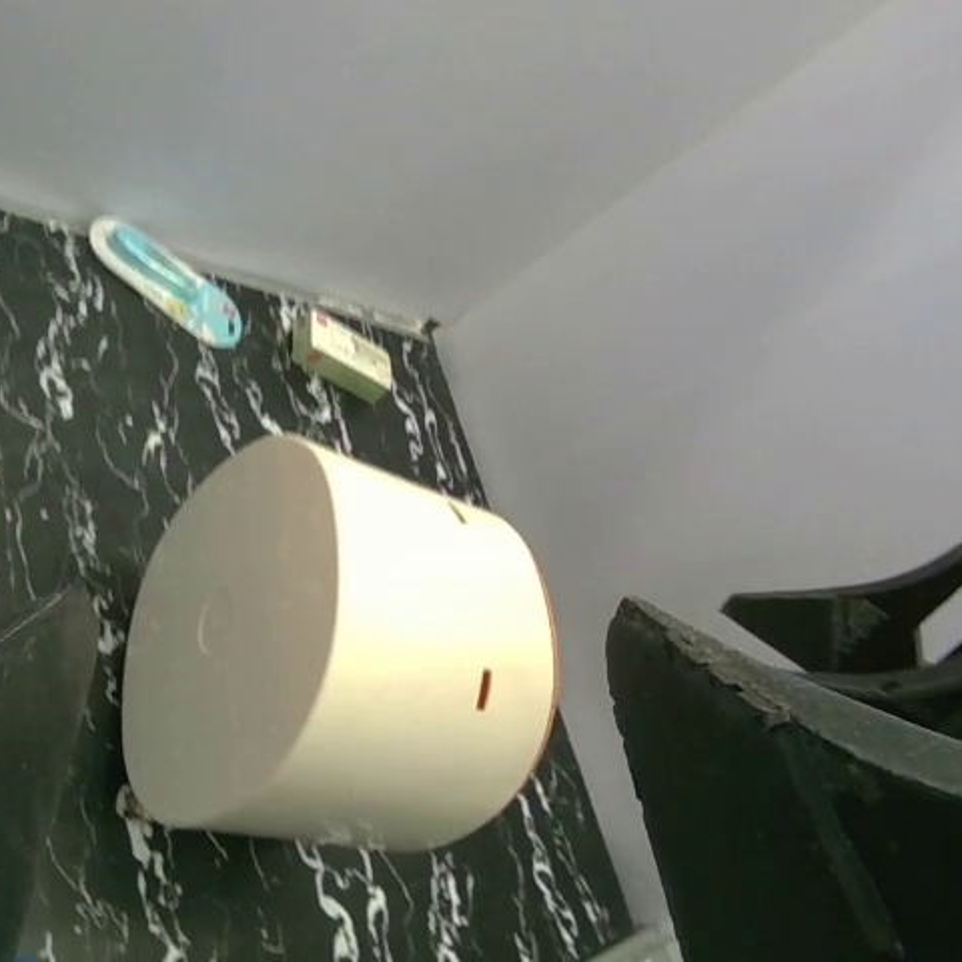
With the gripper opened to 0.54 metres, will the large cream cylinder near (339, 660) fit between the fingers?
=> yes
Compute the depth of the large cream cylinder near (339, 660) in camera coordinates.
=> 42.3 centimetres
